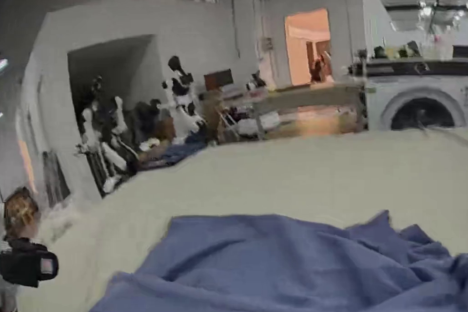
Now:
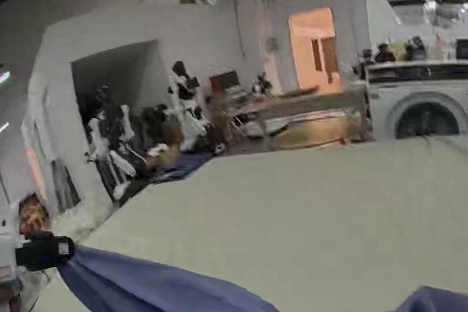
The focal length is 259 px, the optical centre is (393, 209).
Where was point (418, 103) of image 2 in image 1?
[414, 99]
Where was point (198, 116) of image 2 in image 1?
[191, 113]
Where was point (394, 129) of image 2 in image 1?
[389, 124]
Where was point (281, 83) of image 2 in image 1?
[276, 82]
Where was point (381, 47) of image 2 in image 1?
[376, 49]
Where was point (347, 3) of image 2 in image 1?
[344, 6]
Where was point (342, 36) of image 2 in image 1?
[338, 39]
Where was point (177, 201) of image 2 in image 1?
[169, 184]
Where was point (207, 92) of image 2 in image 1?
[200, 89]
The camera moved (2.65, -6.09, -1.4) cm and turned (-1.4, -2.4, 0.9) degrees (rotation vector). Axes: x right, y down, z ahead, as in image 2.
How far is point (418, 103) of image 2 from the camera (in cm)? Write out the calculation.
In image 1: (414, 99)
Lens distortion: too large to triangulate
Depth by eye ≈ 125.4 cm
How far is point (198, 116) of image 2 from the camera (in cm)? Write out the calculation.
In image 1: (191, 113)
Lens distortion: too large to triangulate
Depth by eye ≈ 294.1 cm
